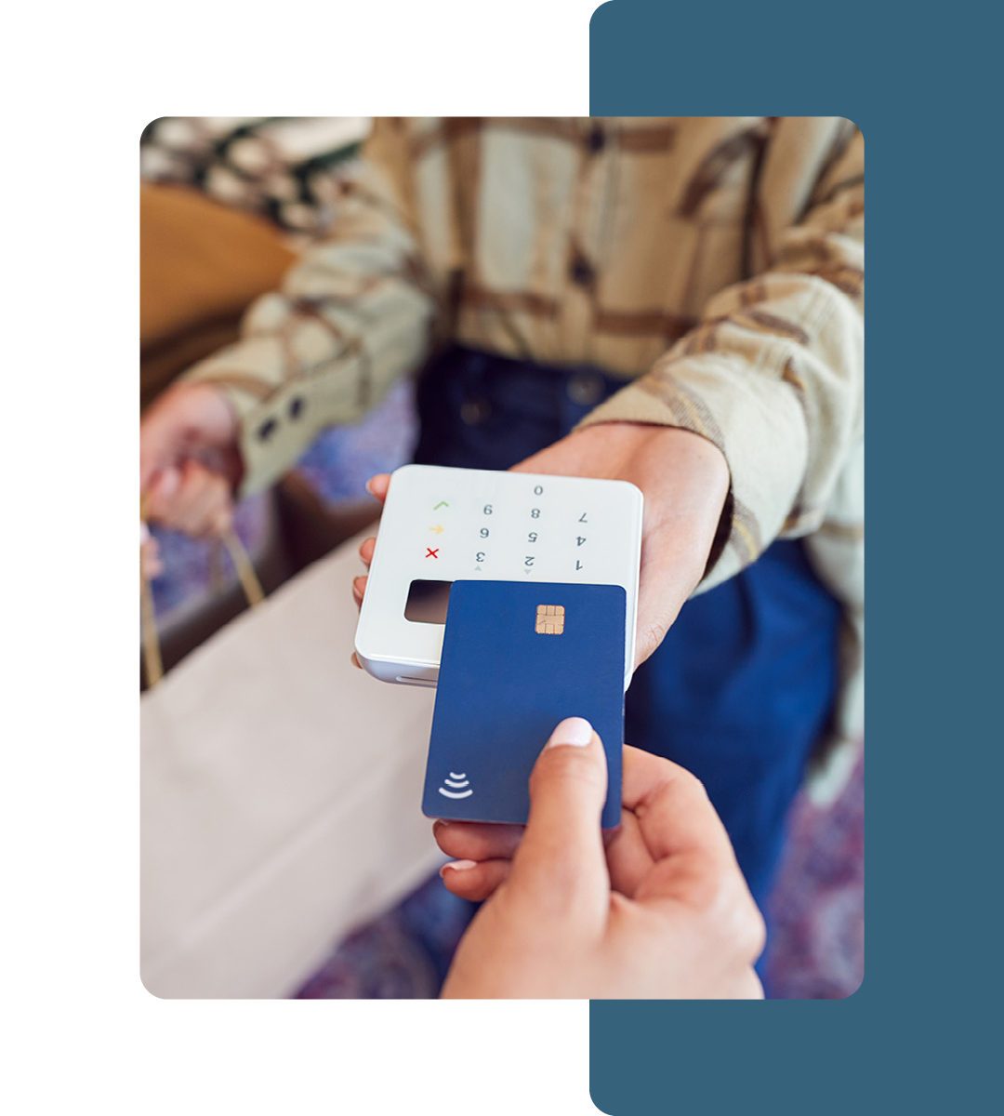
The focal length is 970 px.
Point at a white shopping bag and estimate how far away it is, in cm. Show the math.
Position in the image: (277, 797)
Endpoints: (219, 998), (347, 542)
Size in pixels = sqrt((347 - 219)^2 + (998 - 542)^2) = 474 px
True size ≈ 23.7 cm
Depth = focal length * true size / size in pixels = 970 * 23.7 / 474 = 48.5 cm
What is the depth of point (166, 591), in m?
0.511
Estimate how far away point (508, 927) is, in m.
0.328
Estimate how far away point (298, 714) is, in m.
0.492
